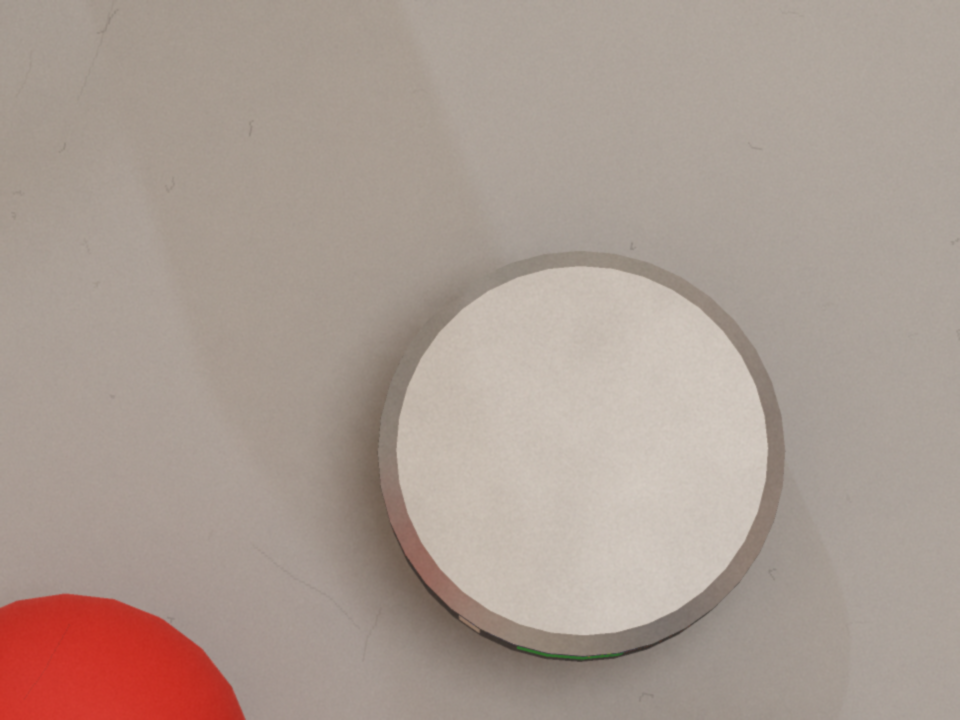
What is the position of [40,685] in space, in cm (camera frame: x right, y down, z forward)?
(-8.6, 6.3, 59.1)

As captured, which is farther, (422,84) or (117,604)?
(422,84)

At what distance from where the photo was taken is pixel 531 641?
0.626 meters

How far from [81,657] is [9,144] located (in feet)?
0.445

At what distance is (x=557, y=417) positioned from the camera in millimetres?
630

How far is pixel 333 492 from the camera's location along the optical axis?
66.4cm

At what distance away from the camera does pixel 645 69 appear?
677 millimetres

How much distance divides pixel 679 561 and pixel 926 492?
0.069 metres

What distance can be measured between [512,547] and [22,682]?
0.344 feet

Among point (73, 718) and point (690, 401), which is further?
point (690, 401)

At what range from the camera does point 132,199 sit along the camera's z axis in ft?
2.208

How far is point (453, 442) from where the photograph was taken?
630 millimetres

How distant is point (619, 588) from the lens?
625 millimetres

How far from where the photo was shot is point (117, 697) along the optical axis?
23.29 inches

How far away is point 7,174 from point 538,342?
0.130 meters

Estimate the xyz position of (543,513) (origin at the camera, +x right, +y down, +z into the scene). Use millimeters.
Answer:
(13, 32, 628)

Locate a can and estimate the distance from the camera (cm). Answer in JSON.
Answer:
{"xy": [580, 455], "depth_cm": 62.9}

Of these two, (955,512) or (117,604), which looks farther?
(955,512)
